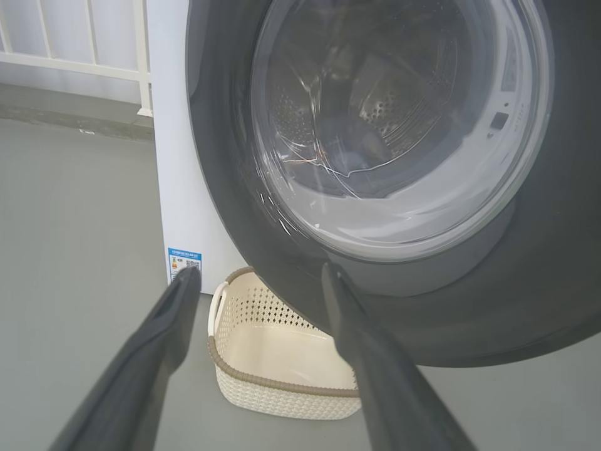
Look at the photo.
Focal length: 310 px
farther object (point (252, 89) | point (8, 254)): point (8, 254)
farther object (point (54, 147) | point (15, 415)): point (54, 147)
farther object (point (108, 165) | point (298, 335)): point (108, 165)
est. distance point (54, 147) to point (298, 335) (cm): 104.6
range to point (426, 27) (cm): 37.9
